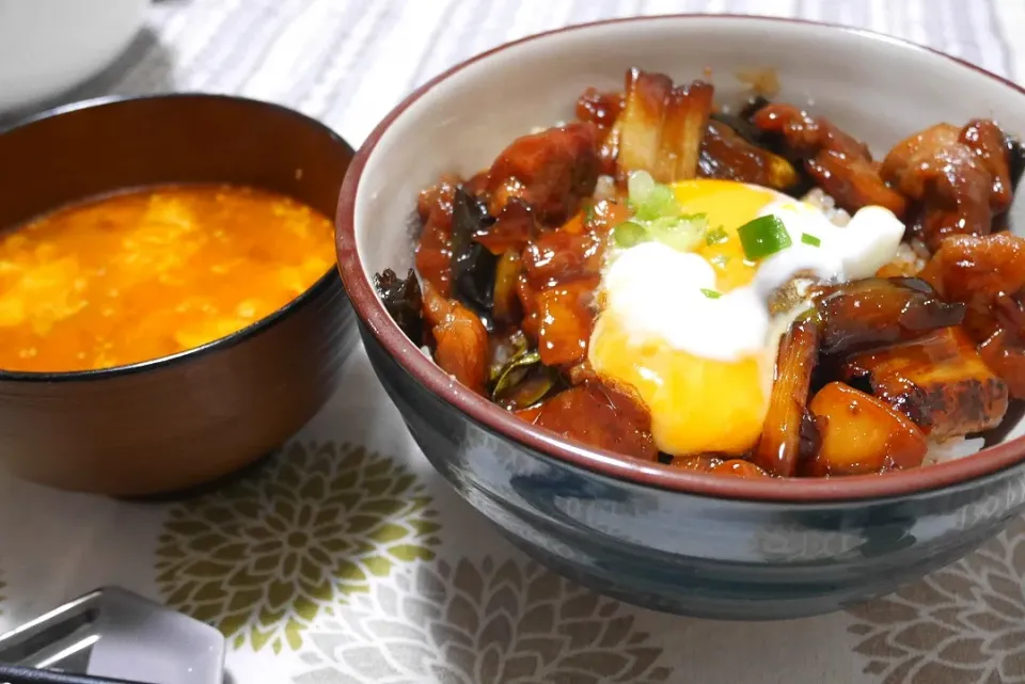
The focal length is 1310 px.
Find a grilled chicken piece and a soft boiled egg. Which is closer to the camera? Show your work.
Grilled chicken piece: at (831, 158), depth ≈ 27.1 cm
Soft boiled egg: at (716, 302), depth ≈ 23.6 cm
Compare the depths: 23.6 < 27.1
Closer to the camera: soft boiled egg
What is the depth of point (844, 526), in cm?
19.5
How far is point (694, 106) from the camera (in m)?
0.273
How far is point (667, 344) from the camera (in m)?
0.230
